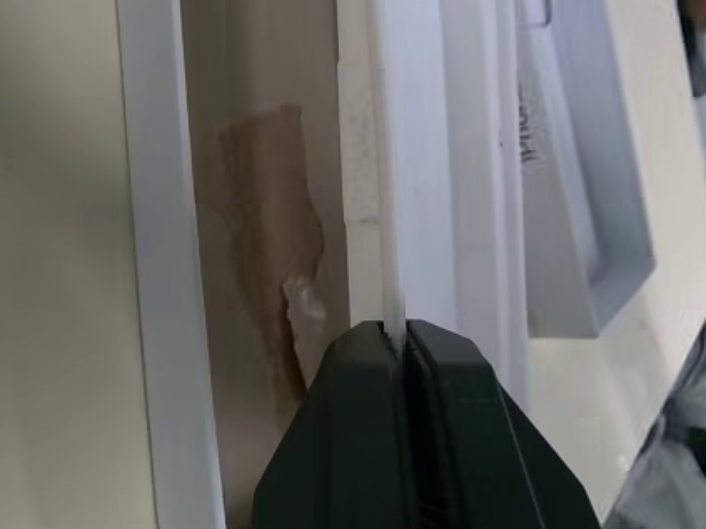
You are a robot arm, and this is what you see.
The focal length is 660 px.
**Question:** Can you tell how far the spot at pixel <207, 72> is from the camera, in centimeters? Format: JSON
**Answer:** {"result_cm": 15.4}

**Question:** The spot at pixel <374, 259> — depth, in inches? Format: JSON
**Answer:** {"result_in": 4.0}

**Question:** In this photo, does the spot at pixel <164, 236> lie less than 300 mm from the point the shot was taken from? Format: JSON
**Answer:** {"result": true}

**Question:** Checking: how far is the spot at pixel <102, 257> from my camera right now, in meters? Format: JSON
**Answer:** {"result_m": 0.132}

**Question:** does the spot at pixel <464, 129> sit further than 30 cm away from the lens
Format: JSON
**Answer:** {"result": false}

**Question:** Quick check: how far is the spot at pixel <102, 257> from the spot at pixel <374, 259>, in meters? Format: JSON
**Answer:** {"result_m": 0.063}

